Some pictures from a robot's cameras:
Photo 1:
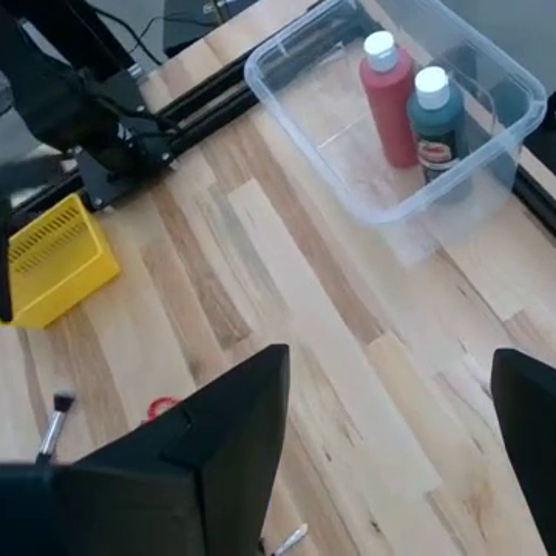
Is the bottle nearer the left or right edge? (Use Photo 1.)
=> right
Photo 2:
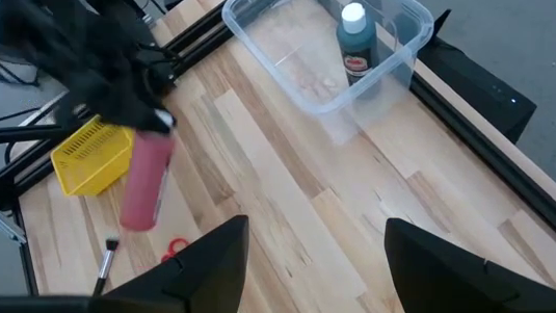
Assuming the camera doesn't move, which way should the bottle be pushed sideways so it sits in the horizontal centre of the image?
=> right
